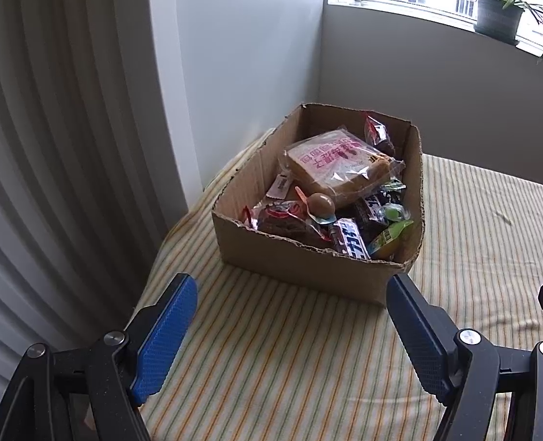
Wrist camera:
[request] In this picture, how far from the camera is the spot at [383, 24]?
A: 0.609 metres
B: 0.331 metres
[reply] A
[request] Give the depth of the spot at [472, 403] relative to the camera.
A: 0.020 metres
B: 0.031 metres
C: 0.046 metres
[reply] C
[request] Pick the farther one: the spot at [150, 365] or the spot at [339, 66].
A: the spot at [339, 66]
B: the spot at [150, 365]
[reply] A
[request] Looking at this photo, would you say the spot at [275, 103] is nearer to the camera than the spot at [511, 118]?
A: No
B: Yes
[reply] B
[request] How far does the camera sit from the spot at [233, 275]?
A: 0.475 metres
B: 0.081 metres
C: 0.263 metres
D: 0.146 metres
[reply] C
[request] How much is the distance from the spot at [511, 118] to the spot at [275, 103]?
A: 0.349 metres
B: 0.174 metres
C: 0.698 metres
[reply] C
